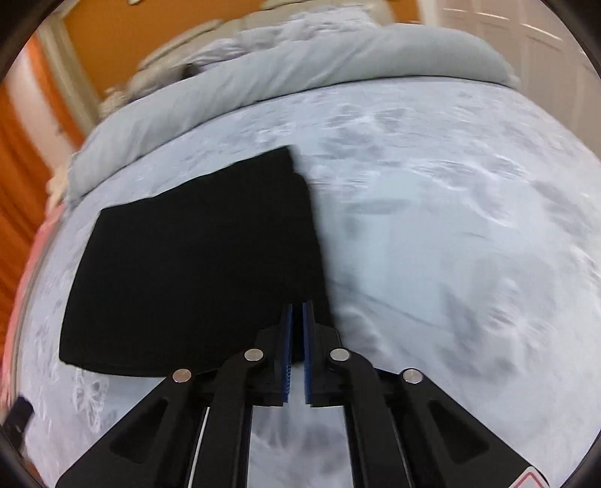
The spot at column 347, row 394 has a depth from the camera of 0.06 metres.
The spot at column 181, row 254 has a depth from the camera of 0.19 metres.
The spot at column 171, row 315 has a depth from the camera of 0.16 metres.
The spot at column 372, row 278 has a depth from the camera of 0.16 metres.
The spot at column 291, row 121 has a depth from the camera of 0.36 metres.
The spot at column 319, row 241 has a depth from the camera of 0.19 metres.
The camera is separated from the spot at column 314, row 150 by 0.28 metres.
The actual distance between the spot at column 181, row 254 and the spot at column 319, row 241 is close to 0.12 metres.
